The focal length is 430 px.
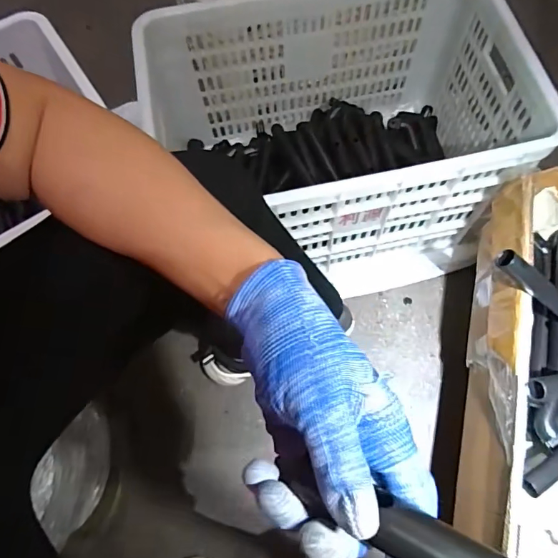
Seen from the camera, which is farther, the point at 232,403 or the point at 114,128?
the point at 232,403

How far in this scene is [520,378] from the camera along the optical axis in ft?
1.469

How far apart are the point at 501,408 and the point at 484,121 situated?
1.631 feet

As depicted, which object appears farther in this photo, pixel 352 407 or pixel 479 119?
pixel 479 119

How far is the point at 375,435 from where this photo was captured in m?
0.190

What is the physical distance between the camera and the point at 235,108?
854 mm

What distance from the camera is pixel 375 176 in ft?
1.750

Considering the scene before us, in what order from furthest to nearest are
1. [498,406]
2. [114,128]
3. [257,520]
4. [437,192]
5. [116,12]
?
[116,12]
[257,520]
[437,192]
[498,406]
[114,128]

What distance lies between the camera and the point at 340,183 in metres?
0.529

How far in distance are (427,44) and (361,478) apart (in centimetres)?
83.2

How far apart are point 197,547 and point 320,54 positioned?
0.852 metres

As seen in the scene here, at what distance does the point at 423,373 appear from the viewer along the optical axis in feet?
2.466

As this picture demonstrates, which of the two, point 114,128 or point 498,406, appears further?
point 498,406

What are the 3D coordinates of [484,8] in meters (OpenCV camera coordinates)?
(0.325, -0.425, 0.669)

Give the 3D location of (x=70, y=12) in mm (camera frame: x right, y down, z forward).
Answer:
(-528, -676, 1111)

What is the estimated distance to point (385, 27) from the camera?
730 millimetres

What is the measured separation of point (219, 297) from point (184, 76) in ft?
2.140

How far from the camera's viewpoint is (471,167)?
54.8cm

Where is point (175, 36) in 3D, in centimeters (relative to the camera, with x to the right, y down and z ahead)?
(-16.2, -38.4, 68.8)

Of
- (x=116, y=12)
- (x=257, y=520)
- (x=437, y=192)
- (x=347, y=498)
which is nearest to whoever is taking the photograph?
(x=347, y=498)

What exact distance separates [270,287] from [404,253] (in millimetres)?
642

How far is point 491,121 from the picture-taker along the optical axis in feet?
2.343

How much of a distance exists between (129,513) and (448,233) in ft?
2.283
